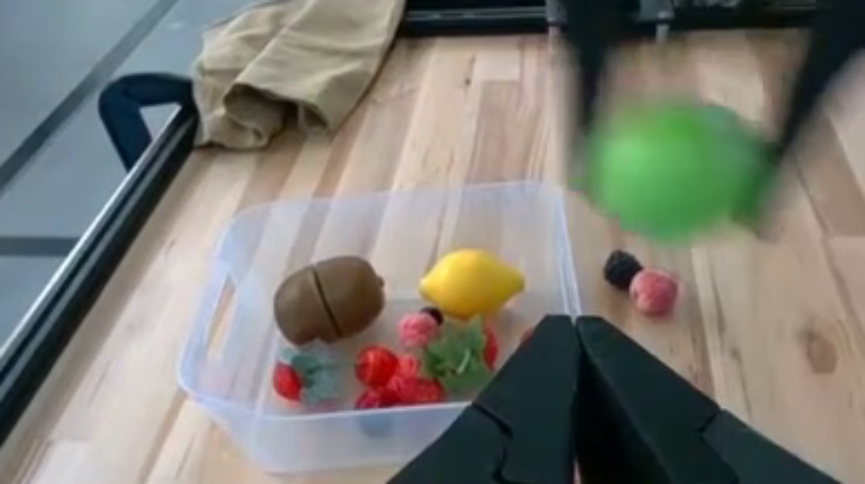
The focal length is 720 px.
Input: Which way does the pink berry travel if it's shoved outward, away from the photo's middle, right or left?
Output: right
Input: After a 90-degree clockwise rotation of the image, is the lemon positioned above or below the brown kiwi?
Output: below
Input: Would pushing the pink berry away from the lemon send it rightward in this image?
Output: yes
